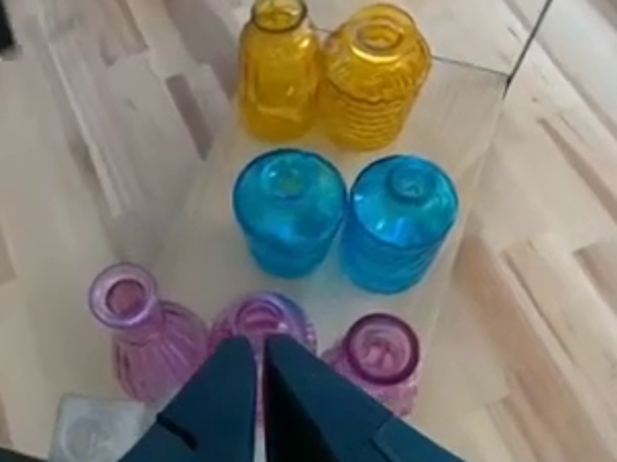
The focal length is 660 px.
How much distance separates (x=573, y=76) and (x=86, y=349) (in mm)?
466

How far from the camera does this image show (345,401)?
7.9 centimetres

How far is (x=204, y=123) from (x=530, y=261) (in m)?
0.287

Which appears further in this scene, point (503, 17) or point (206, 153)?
point (503, 17)

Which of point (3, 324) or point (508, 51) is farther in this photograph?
point (508, 51)

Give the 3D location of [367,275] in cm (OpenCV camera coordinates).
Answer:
(3.7, 3.0, 45.4)

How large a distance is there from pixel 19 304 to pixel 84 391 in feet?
0.307

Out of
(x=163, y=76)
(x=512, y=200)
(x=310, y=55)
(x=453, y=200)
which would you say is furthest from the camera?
(x=163, y=76)

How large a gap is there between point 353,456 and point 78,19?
2.140ft

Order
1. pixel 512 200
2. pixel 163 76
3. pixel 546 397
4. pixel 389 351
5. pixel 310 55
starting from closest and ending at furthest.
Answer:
pixel 389 351 → pixel 310 55 → pixel 546 397 → pixel 512 200 → pixel 163 76

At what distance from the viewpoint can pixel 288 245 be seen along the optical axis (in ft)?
1.344

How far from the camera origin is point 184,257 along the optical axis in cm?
48.0

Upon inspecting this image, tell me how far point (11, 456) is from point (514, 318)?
366mm

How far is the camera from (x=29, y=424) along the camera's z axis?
18.33 inches

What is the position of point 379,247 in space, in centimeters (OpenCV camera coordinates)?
(4.1, 1.0, 41.1)

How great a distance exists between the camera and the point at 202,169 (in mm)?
510

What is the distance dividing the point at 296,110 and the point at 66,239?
21.7cm

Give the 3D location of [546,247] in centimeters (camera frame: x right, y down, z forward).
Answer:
(17.8, 1.3, 54.1)

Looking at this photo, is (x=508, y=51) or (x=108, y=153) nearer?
(x=108, y=153)

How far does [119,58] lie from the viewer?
2.002 ft

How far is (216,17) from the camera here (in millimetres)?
631

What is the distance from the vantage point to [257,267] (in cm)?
47.9

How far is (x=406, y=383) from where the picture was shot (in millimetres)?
349
